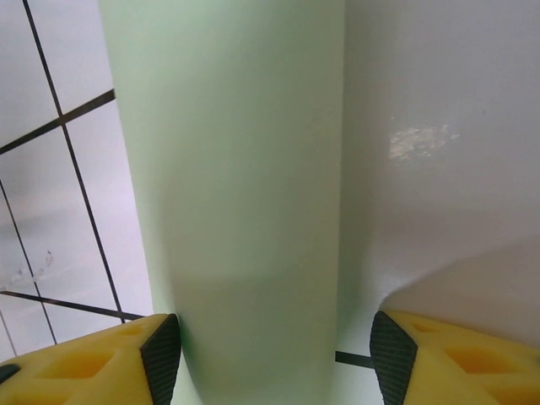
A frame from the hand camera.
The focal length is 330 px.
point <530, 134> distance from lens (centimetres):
6.4
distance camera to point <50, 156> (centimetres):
17.0
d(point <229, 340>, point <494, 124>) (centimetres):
8.4
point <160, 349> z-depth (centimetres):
8.0
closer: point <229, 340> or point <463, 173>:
point <463, 173>
